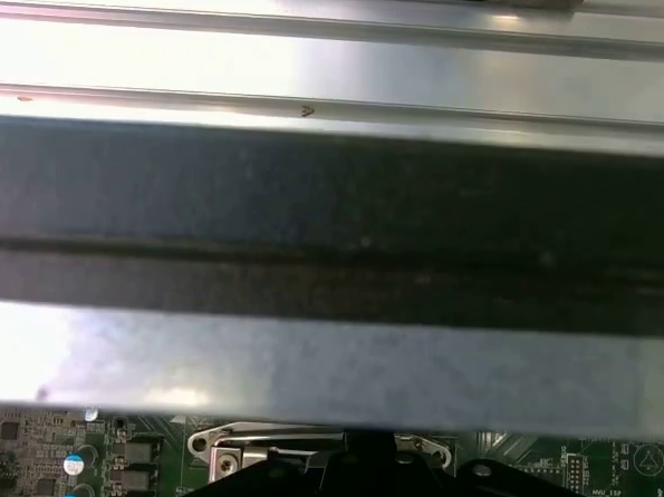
Depth reading at the surface at (104, 17)?
A) 0.212 metres
B) 0.139 metres
=> A
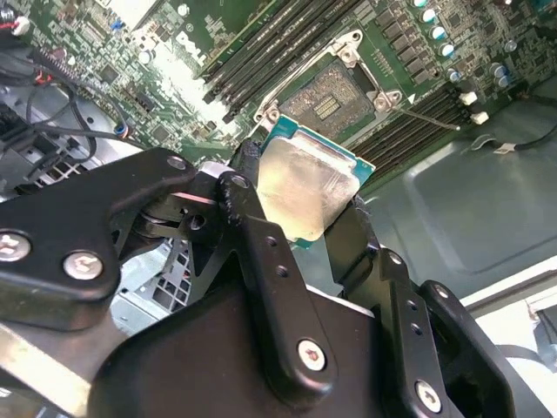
Depth reading at the surface at (171, 333)?
A) 0.035 metres
B) 0.061 metres
C) 0.106 metres
=> B
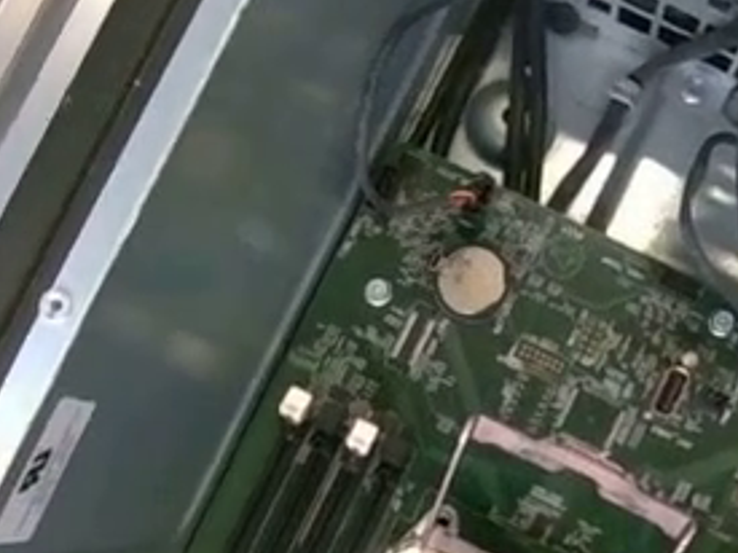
Depth reading at the surface at (272, 44)?
A) 0.204 metres
B) 0.107 metres
=> A
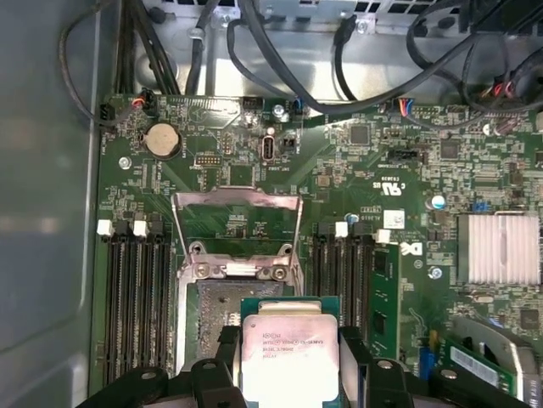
Depth reading at the surface at (106, 200)?
A) 0.207 metres
B) 0.115 metres
=> A
